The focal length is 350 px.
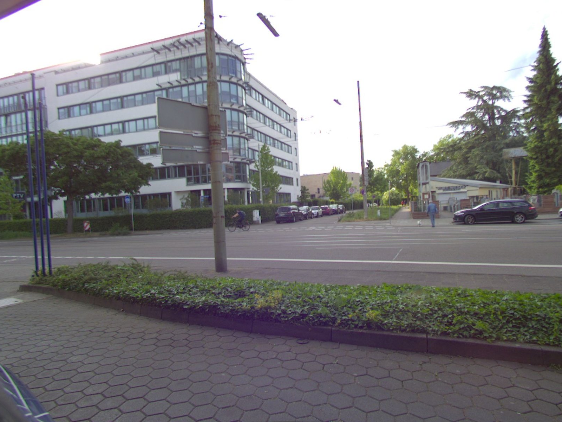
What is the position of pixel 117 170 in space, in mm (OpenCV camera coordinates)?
(-17340, -4157, 37817)

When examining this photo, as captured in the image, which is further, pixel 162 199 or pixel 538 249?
pixel 162 199

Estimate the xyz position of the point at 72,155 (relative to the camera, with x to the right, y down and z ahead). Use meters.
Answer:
(-17.48, -4.53, 29.98)

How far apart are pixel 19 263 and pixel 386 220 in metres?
24.5

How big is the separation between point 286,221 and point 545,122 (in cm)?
3011

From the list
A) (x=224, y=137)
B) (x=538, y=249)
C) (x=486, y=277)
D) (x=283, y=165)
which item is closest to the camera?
(x=486, y=277)

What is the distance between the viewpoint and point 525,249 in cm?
1062

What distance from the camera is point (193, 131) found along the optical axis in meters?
9.21

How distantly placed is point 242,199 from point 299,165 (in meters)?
38.7

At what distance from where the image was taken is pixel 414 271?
8.76 meters

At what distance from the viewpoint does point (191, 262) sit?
12671 mm

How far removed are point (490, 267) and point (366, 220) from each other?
21398mm

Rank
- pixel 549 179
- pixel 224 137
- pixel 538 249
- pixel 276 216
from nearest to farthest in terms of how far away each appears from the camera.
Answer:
1. pixel 224 137
2. pixel 538 249
3. pixel 276 216
4. pixel 549 179

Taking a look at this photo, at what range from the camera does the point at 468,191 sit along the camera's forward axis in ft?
132

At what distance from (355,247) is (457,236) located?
16.3 feet

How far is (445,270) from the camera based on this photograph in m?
8.58

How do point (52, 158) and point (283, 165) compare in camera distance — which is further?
point (283, 165)

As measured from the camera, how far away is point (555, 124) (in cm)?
3621

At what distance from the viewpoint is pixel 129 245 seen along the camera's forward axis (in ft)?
67.7

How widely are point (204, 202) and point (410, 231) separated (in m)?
25.2

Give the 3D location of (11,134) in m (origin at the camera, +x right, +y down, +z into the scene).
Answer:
(-38.66, -10.73, 51.43)

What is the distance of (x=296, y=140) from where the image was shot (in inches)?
2914

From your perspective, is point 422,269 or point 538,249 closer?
point 422,269
